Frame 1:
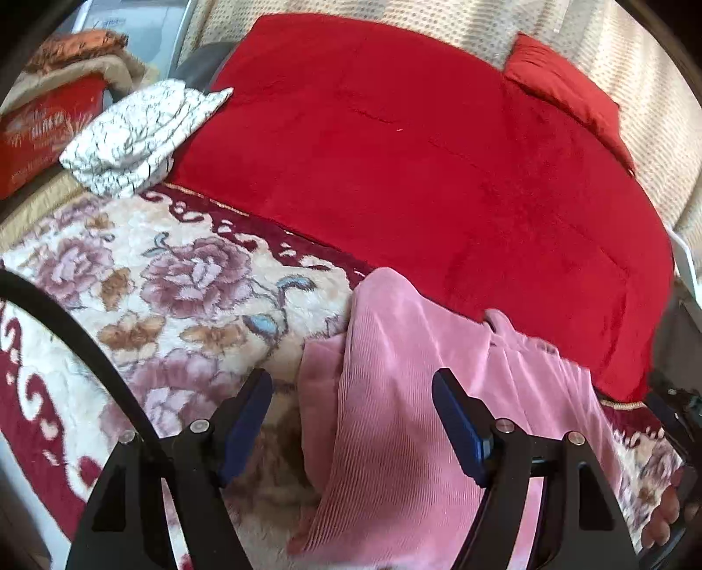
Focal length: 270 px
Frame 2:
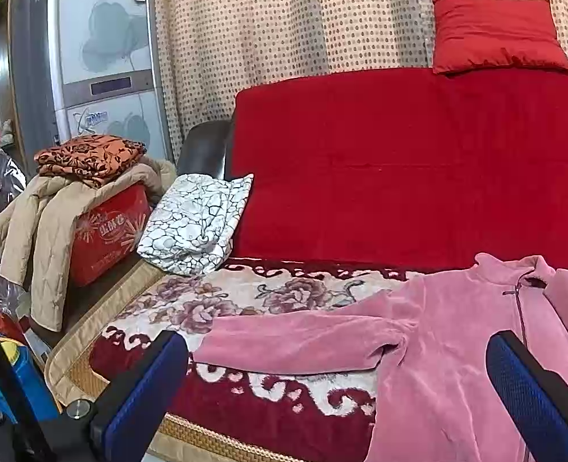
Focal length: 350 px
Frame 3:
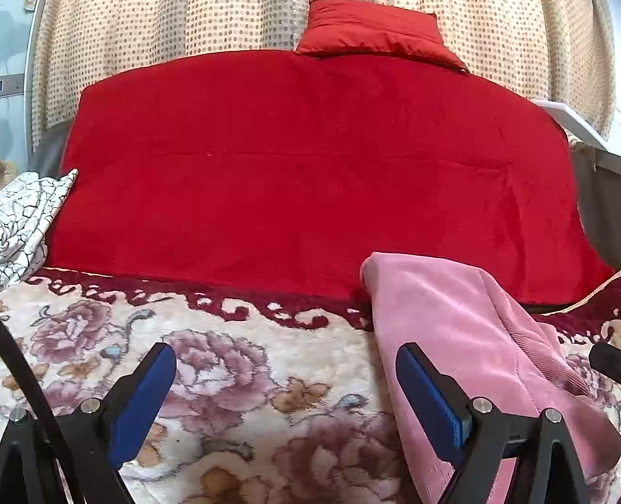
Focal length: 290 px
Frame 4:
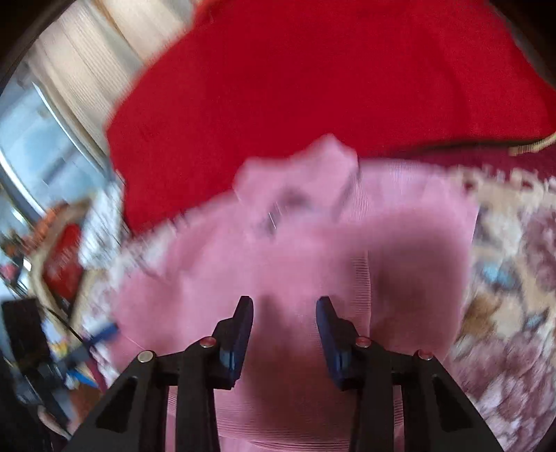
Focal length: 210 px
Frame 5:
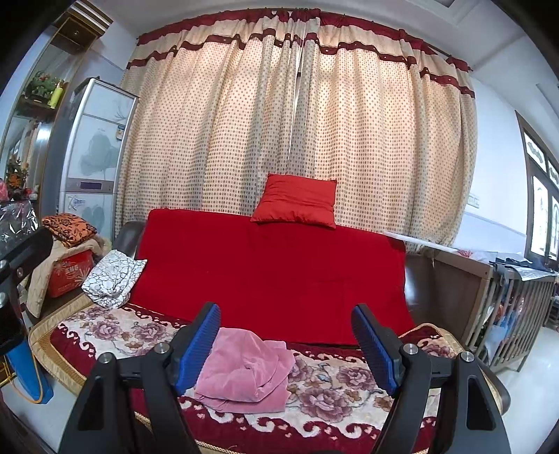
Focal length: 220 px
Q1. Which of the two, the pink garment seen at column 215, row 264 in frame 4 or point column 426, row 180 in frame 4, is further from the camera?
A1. pink garment seen at column 215, row 264 in frame 4

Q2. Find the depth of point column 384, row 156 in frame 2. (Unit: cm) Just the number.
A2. 84.5

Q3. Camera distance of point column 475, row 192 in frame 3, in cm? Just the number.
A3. 47.6

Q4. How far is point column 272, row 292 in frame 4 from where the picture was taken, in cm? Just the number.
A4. 15.5

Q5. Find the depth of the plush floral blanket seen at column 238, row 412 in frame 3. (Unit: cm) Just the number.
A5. 22.5

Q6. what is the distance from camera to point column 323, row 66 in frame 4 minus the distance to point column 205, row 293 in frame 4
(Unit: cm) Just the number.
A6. 6.7

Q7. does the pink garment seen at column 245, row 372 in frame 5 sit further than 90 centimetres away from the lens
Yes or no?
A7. No.

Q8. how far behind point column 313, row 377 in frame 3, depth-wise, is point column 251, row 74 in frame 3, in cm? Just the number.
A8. 26.0

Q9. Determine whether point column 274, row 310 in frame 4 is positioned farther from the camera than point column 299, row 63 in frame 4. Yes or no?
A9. No.

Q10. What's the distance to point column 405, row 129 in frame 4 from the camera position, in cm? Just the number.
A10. 24.1

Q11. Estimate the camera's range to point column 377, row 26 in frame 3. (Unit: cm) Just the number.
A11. 55.1

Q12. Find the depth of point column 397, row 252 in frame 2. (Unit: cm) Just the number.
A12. 77.9

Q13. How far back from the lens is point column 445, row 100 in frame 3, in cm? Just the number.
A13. 50.6

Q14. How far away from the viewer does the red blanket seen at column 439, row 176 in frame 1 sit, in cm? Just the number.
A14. 39.3

